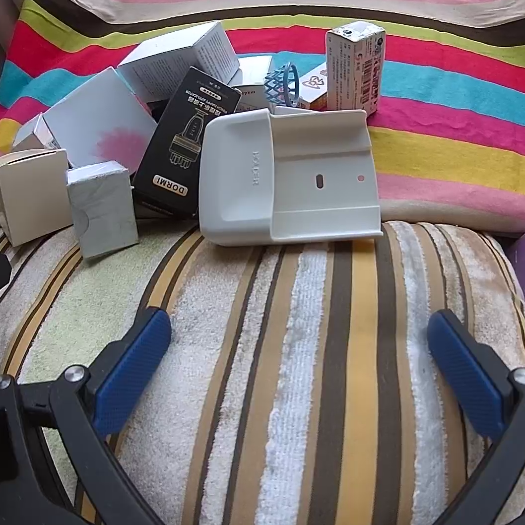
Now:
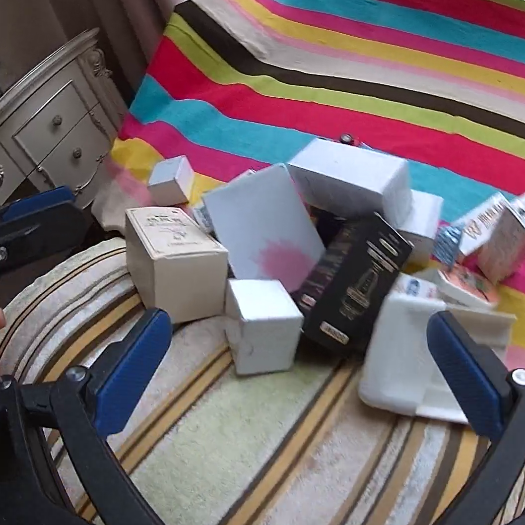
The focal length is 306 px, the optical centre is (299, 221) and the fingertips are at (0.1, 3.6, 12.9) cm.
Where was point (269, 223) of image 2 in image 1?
[103, 117]
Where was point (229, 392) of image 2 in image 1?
[82, 280]
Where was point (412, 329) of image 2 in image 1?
[237, 141]
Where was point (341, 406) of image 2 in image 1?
[193, 260]
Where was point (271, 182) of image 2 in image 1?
[103, 84]
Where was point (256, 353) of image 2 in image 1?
[92, 224]
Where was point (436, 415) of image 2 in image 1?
[306, 236]
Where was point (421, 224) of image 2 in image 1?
[251, 79]
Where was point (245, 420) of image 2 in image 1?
[96, 300]
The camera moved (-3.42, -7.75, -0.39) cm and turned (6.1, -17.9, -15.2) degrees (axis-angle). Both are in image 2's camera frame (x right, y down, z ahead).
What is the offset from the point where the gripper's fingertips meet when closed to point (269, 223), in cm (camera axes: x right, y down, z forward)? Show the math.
Same point in image 1: (103, 117)
Lens distortion: too large to triangulate
Depth ≈ 21.2 cm
Right of the camera = (x - centre x) · depth / focal length = (269 - 299) · 21.2 / 306 = -2.1 cm
Down from the camera = (y - centre y) · depth / focal length = (223 - 221) · 21.2 / 306 = 0.1 cm
From the fingertips = (right, down, depth) - fingertips = (-2.1, 0.1, 21.2) - (0.1, 3.6, 12.9) = (-2.2, -3.5, 8.3) cm
Between the fingers? no
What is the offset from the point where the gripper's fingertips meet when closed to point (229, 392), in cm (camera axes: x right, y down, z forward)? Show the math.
Same point in image 1: (82, 280)
Lens distortion: too large to triangulate
Depth ≈ 14.8 cm
Right of the camera ≈ -3.9 cm
Down from the camera ≈ 9.5 cm
From the fingertips = (right, down, depth) - fingertips = (-3.9, 9.5, 14.8) - (0.1, 3.6, 12.9) = (-4.0, 5.9, 1.9) cm
Between the fingers? no
